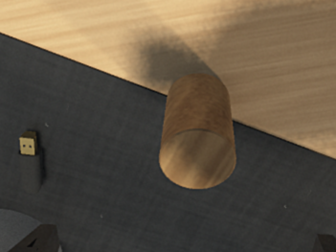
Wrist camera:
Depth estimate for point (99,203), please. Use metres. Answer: 0.299 metres
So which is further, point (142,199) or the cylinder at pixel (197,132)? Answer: Point (142,199)
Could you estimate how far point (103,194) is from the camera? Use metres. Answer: 0.293 metres
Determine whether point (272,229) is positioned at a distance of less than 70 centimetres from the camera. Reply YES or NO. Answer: YES
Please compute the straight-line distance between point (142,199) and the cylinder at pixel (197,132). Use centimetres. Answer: 11.4 centimetres
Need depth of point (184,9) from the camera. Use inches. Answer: 8.6 inches
